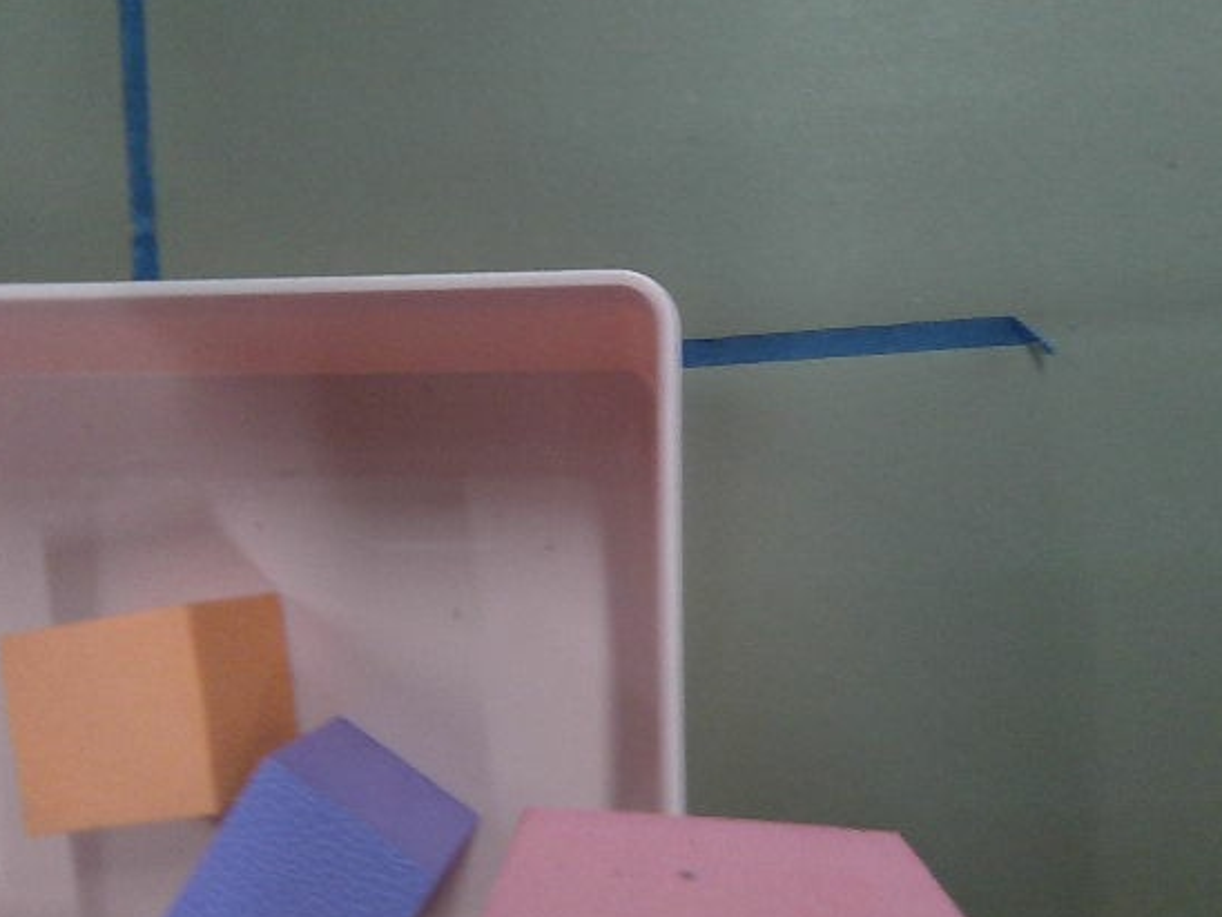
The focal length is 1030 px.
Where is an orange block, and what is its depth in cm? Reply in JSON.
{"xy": [148, 715], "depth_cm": 30.5}
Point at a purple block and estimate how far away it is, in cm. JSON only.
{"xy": [335, 844], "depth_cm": 29.9}
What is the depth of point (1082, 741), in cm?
34.1
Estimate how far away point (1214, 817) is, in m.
0.336
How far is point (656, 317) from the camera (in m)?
0.262
